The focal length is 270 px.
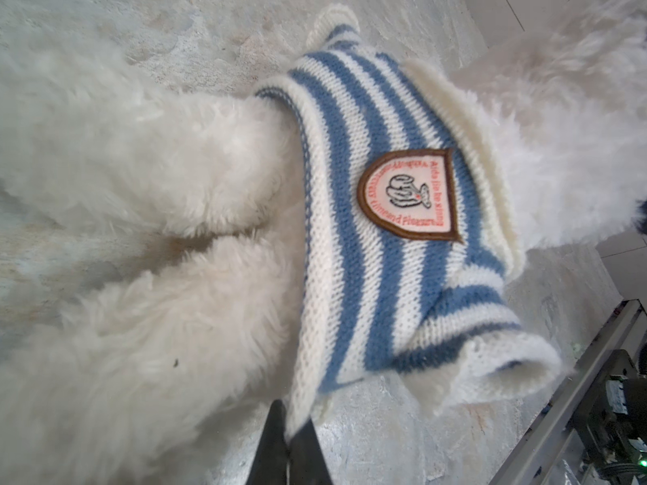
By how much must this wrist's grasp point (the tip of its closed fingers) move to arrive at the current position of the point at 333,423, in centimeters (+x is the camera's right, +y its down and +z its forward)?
(1.9, 4.2, 6.3)

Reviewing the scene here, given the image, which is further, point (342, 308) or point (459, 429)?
point (459, 429)

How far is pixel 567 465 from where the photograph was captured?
0.869 feet

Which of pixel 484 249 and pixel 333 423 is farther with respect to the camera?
pixel 333 423

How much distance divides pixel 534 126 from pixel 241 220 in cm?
12.3

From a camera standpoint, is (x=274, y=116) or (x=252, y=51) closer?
(x=274, y=116)

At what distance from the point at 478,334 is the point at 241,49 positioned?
240mm

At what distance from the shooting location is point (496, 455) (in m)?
0.222

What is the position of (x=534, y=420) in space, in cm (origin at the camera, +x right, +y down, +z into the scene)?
(19.0, 15.3, 26.7)

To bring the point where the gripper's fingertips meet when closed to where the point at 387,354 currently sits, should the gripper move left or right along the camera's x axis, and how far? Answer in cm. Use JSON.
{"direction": "right", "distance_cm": 3.4}

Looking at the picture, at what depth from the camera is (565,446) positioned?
0.902ft

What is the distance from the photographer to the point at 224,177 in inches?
3.90

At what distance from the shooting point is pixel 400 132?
0.349ft

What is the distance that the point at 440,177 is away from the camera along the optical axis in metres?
0.101

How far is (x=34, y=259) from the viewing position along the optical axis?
3.94 inches

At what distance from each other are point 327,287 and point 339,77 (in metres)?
0.077

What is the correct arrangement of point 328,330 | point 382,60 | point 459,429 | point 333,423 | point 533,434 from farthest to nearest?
1. point 533,434
2. point 459,429
3. point 333,423
4. point 382,60
5. point 328,330

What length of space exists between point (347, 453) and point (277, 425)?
4.06 inches

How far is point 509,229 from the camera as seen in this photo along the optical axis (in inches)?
4.06

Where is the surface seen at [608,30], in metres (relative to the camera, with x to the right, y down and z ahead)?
(0.102, -0.072, 0.119)

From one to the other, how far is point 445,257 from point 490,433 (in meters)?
0.211

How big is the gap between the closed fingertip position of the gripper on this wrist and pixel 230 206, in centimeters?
7.4

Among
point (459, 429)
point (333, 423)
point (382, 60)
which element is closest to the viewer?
point (382, 60)

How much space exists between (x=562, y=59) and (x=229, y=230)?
14.6 cm

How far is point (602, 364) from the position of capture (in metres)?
0.379

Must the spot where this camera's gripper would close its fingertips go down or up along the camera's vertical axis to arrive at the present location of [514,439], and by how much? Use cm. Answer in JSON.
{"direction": "down", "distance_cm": 9.8}

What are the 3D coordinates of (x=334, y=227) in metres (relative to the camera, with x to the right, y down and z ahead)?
(0.003, -0.004, 0.087)
